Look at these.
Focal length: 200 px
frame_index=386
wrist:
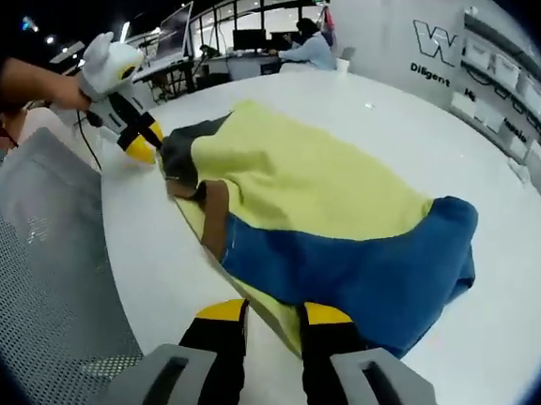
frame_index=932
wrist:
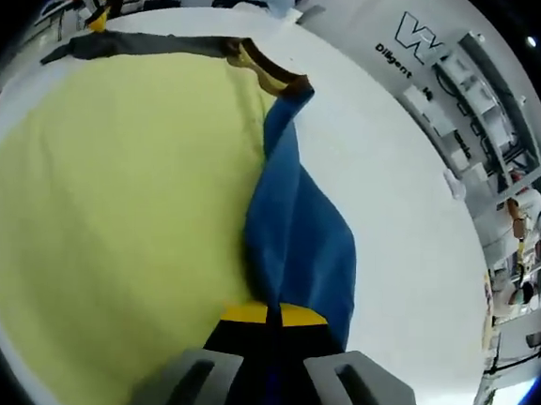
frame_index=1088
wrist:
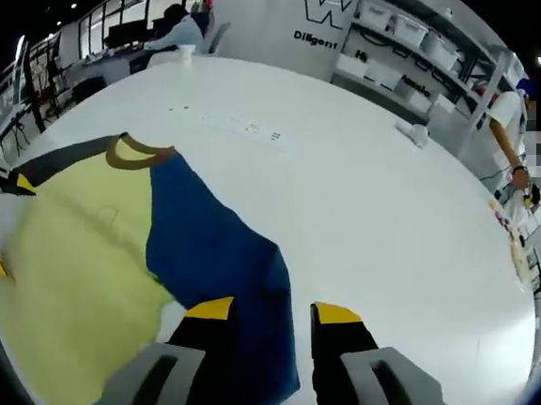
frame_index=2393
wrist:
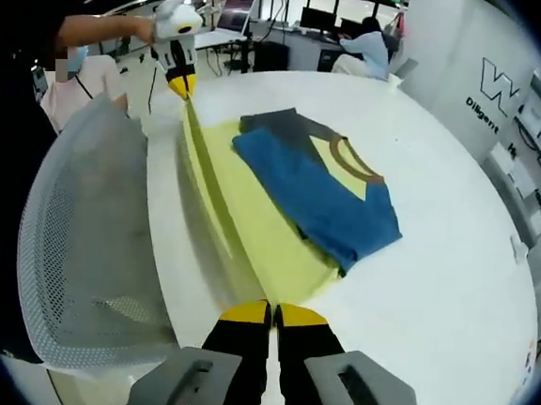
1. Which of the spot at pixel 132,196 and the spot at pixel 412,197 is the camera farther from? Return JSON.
{"answer": "spot at pixel 412,197"}
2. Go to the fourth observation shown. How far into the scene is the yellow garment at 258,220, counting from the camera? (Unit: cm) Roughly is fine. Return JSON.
{"answer_cm": 27}
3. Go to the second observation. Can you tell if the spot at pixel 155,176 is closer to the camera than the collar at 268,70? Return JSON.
{"answer": true}
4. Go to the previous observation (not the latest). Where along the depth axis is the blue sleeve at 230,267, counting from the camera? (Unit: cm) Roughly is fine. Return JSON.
{"answer_cm": 17}
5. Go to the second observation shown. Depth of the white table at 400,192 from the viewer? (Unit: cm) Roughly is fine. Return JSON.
{"answer_cm": 26}
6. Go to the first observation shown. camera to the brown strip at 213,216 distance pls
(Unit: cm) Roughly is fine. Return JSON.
{"answer_cm": 15}
